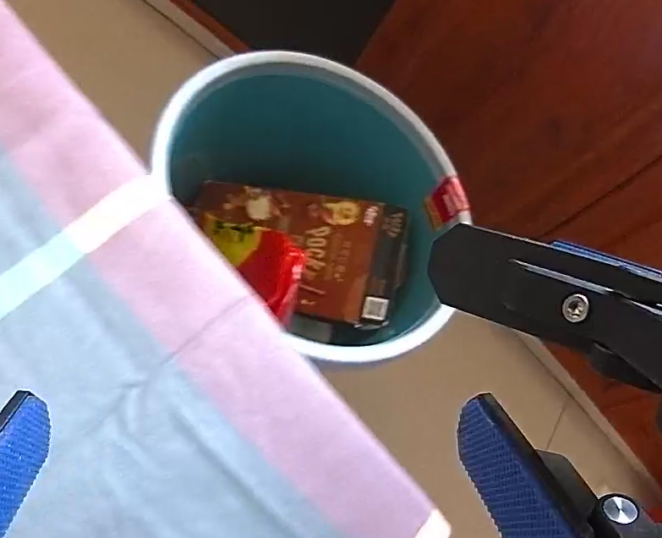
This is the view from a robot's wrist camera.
**How distant is the spot at <473, 505> from the spot at <335, 135>?
(a) 1187 millimetres
(b) 380 millimetres
(c) 672 millimetres**
c

**Depth-wise, the spot at <473, 505> or the spot at <315, 417>: which comes first?
(a) the spot at <473, 505>
(b) the spot at <315, 417>**
b

**Is it the case that the spot at <498, 345> is closer to the camera than the spot at <335, 135>?
(a) Yes
(b) No**
b

**How far is the spot at <104, 67> from where the picture was taken?
(a) 1622 millimetres
(b) 808 millimetres
(c) 3253 millimetres
(d) 6525 millimetres**
b

